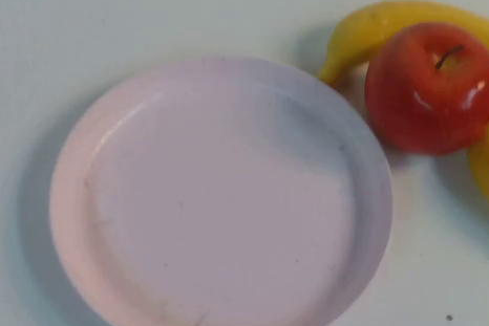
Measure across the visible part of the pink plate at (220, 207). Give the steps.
True span ≈ 18.4 cm
Edge pixels: (49, 209), (392, 209)
Span in the image = 392 - 49 = 343 px
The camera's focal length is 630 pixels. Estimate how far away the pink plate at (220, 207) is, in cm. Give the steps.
Distance from the camera = focal length * true span / span in the image = 630 * 18.4 / 343 = 33.8 cm
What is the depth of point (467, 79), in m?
0.344
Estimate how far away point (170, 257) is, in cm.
33.7
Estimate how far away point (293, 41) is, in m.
0.421
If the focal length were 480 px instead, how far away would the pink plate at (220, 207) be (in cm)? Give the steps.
Distance from the camera = focal length * true span / span in the image = 480 * 18.4 / 343 = 25.7 cm
